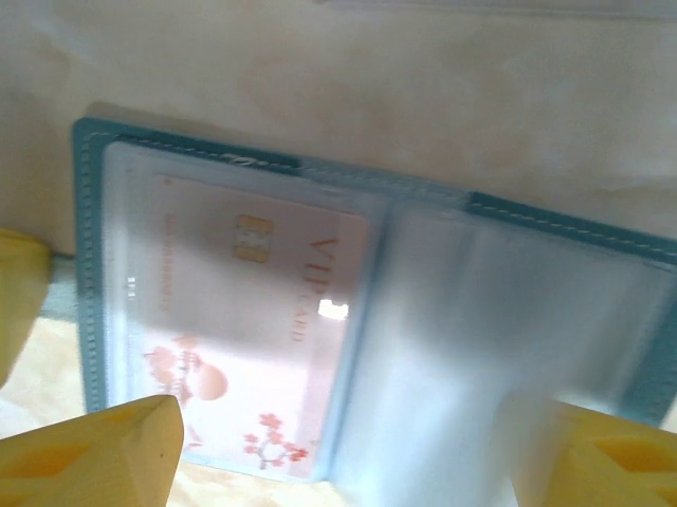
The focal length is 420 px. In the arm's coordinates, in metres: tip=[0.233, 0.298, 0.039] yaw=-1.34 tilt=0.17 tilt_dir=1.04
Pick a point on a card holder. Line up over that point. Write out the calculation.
Card holder: pixel (340, 319)
Going straight down, the gripper lands at: (350, 362)
Error right in the picture ≈ -0.002 m
Error up in the picture ≈ 0.014 m
Picture right, in the arm's axes = (cos(yaw), sin(yaw)) = (cos(-1.34), sin(-1.34)) = (0.229, -0.973)
Picture up, in the arm's axes = (-sin(yaw), cos(yaw)) = (0.973, 0.229)
Move = error right * picture right + error up * picture up = -0.002 * (0.229, -0.973) + 0.014 * (0.973, 0.229) = (0.013, 0.005) m
Target = tip + move = (0.233, 0.298) + (0.013, 0.005) = (0.246, 0.303) m
Distance to move = sqrt(0.013^2 + 0.005^2) = 0.014 m
Lined up before the move (within 0.02 m)? 0.014 < 0.02, so yes
